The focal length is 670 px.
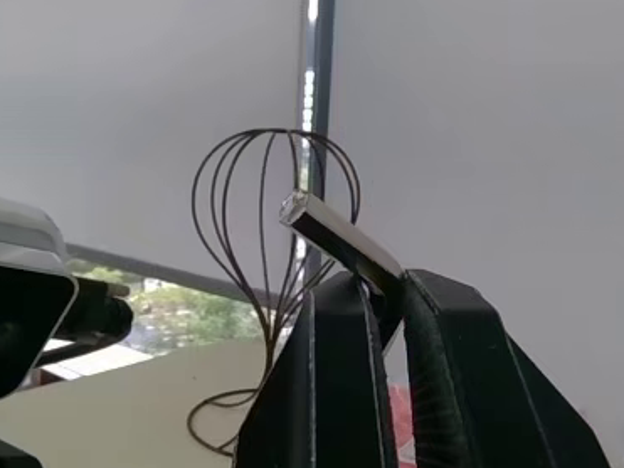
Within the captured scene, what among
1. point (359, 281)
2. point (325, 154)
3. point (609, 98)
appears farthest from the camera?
point (325, 154)

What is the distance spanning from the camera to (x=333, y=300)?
0.085 m

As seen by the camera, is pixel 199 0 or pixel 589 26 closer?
pixel 589 26

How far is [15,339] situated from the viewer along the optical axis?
5.96 inches

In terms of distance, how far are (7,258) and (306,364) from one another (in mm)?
96

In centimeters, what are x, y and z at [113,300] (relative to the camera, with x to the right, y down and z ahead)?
(-5.7, 1.9, 18.7)

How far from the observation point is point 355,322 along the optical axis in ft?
0.260

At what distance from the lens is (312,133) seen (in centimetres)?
82.2

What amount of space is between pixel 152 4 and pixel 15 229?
884 mm

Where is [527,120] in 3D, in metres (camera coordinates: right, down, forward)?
(0.216, -0.114, 0.680)

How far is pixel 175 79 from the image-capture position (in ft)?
3.096

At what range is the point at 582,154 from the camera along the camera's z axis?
0.646 metres

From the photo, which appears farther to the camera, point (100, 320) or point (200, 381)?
point (200, 381)

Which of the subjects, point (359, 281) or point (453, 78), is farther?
point (453, 78)

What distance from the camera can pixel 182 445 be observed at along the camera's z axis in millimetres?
597

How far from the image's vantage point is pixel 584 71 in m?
0.641

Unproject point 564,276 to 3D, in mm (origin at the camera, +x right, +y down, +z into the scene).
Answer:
(248, 43, 663)

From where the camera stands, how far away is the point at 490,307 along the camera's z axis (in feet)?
0.266

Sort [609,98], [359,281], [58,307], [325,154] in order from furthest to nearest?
[325,154] → [609,98] → [58,307] → [359,281]

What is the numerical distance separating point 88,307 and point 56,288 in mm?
25

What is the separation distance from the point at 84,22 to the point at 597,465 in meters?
1.105

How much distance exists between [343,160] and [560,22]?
280mm

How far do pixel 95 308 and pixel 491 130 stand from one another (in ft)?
1.953
